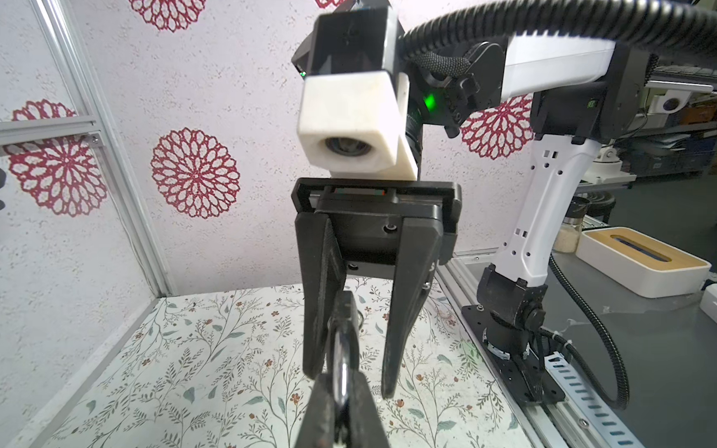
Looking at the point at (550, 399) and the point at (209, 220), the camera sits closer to the point at (550, 399).
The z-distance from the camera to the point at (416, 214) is 15 centimetres.
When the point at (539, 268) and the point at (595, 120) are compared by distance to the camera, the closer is the point at (595, 120).
